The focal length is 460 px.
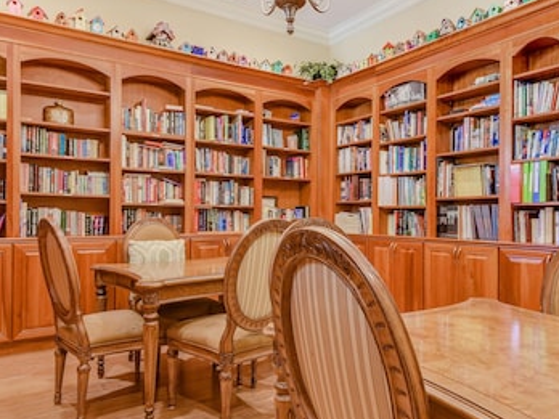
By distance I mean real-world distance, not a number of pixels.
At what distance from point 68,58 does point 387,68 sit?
107 inches

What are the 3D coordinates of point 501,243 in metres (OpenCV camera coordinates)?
(1.60, 0.24, 3.23)

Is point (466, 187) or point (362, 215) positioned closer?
point (466, 187)

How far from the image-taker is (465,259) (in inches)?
136

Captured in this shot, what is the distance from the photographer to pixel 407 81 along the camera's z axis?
13.3 feet

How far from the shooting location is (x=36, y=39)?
11.7 feet

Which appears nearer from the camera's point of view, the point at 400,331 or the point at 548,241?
the point at 400,331

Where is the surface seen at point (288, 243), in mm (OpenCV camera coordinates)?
(18, 62, 846)

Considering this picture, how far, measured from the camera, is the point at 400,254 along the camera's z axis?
13.2 feet

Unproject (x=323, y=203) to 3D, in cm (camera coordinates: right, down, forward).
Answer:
(49, -7, 498)

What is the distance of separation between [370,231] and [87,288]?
2579mm

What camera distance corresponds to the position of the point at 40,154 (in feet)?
11.9

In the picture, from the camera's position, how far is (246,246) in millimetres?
2101

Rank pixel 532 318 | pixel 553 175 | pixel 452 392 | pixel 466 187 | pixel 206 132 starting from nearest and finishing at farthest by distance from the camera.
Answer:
pixel 452 392 → pixel 532 318 → pixel 553 175 → pixel 466 187 → pixel 206 132

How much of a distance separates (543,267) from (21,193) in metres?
3.82

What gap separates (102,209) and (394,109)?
9.14 feet

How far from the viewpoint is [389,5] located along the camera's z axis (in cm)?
453

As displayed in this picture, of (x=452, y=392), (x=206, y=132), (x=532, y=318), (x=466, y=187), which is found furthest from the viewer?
(x=206, y=132)

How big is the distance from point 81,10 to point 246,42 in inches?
65.6

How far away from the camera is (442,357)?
1.09 meters

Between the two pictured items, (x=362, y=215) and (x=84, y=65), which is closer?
(x=84, y=65)

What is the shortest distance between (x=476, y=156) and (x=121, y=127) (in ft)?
9.76

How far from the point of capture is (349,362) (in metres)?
0.76
